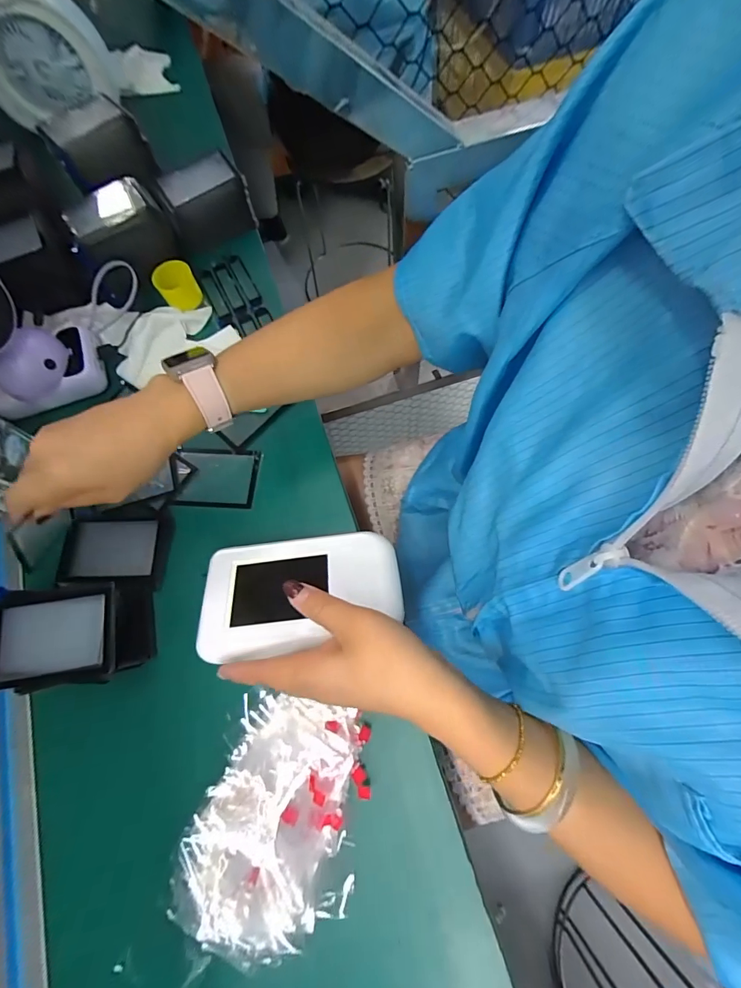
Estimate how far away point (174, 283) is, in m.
0.433
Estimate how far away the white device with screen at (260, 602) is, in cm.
33.1
